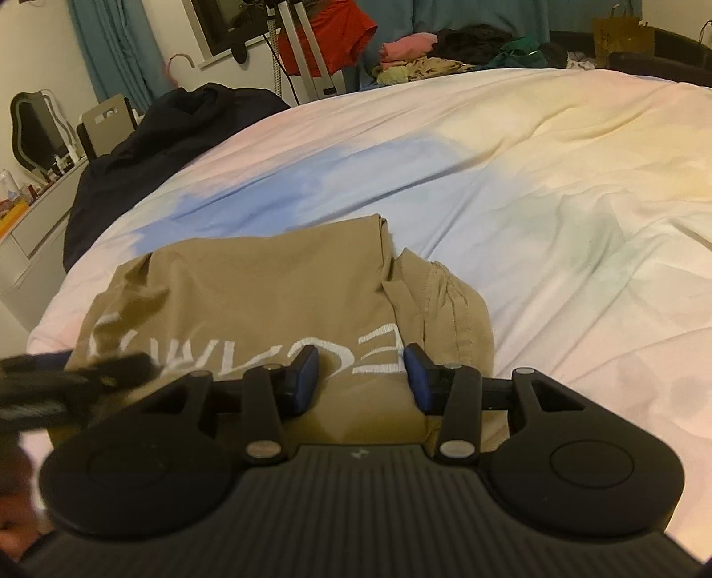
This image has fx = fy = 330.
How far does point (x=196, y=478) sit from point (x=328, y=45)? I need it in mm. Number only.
1307
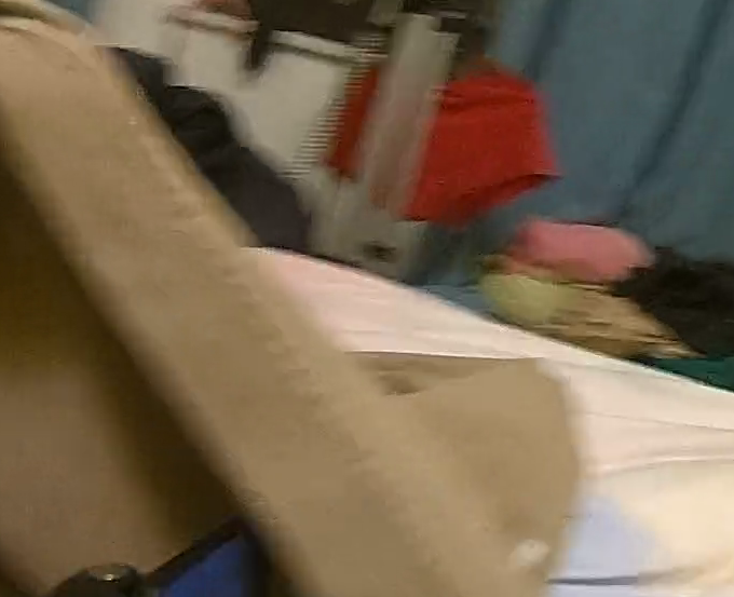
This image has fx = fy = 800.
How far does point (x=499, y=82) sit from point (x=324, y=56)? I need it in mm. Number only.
591
